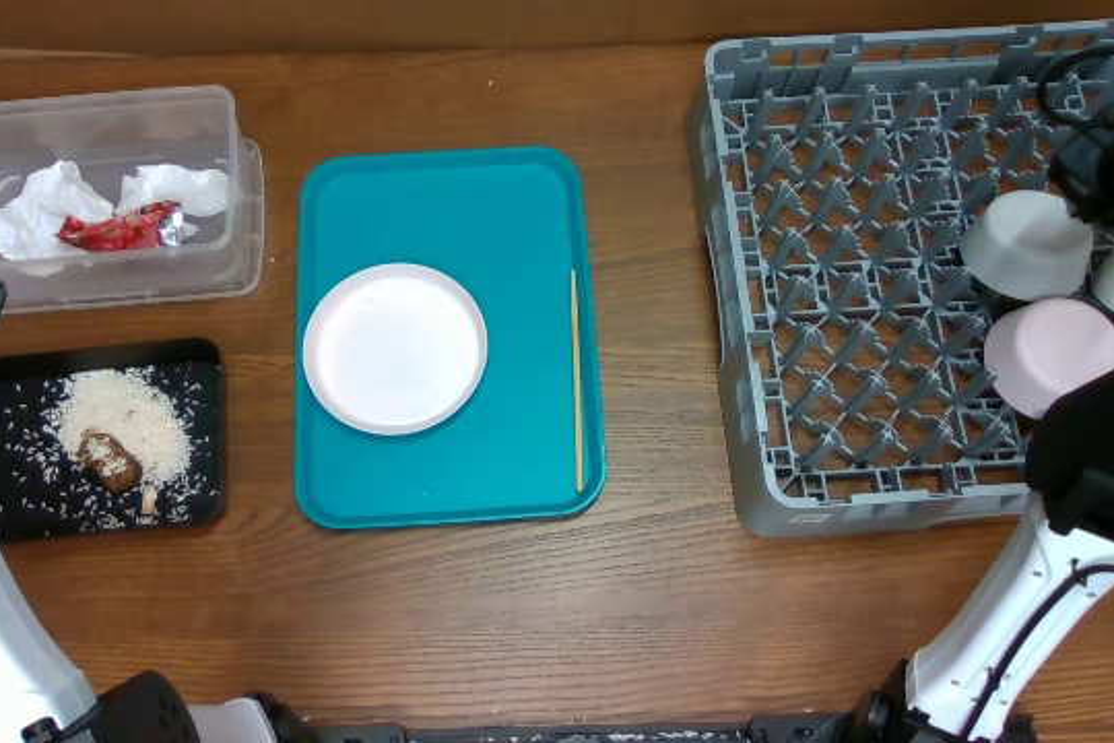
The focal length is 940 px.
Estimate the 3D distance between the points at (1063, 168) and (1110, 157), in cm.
3.4
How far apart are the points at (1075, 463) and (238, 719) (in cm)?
55.2
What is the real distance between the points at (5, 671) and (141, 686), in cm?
7.9
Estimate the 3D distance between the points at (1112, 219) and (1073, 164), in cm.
5.6
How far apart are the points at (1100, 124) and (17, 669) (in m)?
0.80
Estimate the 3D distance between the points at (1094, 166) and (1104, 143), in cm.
2.0
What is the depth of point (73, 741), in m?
0.37
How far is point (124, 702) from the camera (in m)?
0.41
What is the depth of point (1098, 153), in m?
0.72
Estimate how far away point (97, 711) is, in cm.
38.5
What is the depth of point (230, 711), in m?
0.64
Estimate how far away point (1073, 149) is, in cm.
72.5
